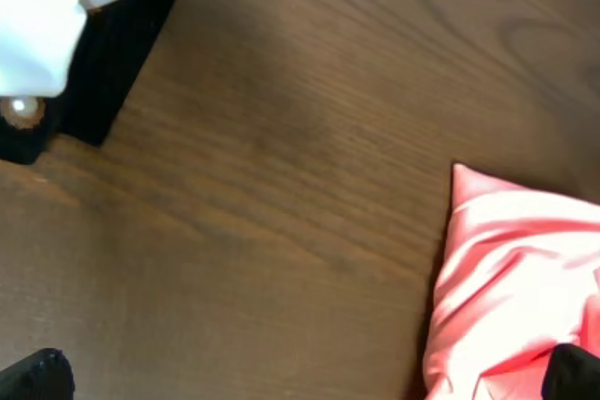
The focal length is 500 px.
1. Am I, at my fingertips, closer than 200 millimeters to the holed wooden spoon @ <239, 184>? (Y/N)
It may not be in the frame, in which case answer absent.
absent
